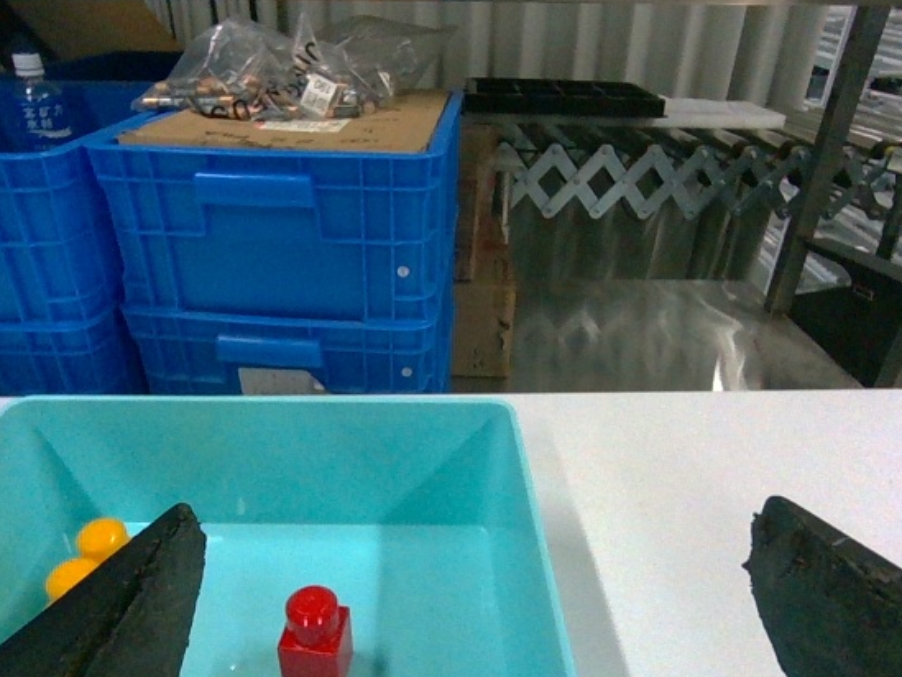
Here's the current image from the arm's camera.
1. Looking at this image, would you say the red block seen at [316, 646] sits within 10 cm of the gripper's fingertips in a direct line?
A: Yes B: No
B: No
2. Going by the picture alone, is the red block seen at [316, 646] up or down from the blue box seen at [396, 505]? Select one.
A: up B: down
B: down
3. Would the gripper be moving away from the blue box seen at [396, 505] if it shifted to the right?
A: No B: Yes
B: Yes
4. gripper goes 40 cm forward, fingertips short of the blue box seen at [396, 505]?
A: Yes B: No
B: No
